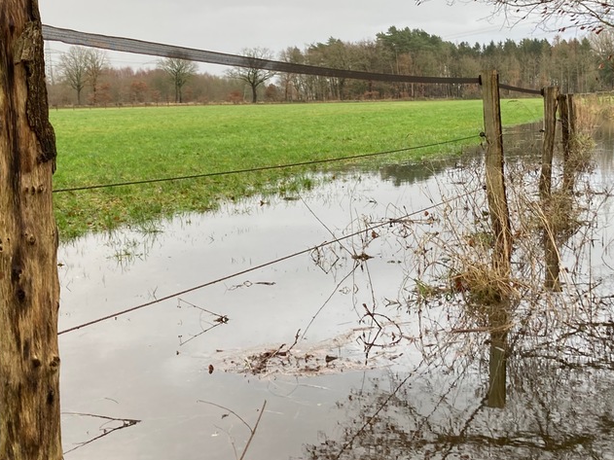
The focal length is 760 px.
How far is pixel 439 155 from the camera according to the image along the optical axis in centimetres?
2149

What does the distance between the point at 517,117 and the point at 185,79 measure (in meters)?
26.4

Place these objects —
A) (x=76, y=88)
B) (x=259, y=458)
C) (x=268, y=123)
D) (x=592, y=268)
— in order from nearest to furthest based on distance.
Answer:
(x=259, y=458)
(x=592, y=268)
(x=76, y=88)
(x=268, y=123)

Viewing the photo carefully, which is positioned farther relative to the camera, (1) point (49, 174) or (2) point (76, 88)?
(2) point (76, 88)

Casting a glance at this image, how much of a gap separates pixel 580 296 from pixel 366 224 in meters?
3.66

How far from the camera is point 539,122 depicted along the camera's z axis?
107 ft

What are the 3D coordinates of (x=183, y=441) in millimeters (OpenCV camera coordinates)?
(-649, 1131, 4301)

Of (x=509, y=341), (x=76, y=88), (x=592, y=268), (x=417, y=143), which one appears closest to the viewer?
(x=509, y=341)

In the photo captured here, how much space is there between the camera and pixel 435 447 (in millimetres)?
4072

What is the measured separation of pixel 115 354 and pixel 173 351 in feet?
1.33

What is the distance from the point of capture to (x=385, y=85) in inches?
377

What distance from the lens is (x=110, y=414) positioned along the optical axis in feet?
15.4

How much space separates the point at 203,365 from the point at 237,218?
610 centimetres

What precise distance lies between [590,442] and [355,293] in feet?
11.3

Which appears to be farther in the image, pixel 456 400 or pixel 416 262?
pixel 416 262

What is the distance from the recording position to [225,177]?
52.8ft

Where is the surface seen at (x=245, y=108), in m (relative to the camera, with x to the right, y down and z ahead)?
(-3.51, -7.15, 44.94)

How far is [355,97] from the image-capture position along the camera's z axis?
10.4 metres

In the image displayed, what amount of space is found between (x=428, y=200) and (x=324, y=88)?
92.8 inches

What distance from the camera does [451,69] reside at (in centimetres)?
4667

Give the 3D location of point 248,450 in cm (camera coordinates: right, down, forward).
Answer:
(-30, 117, 421)

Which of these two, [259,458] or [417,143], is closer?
[259,458]

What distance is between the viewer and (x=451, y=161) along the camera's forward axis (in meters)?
18.9
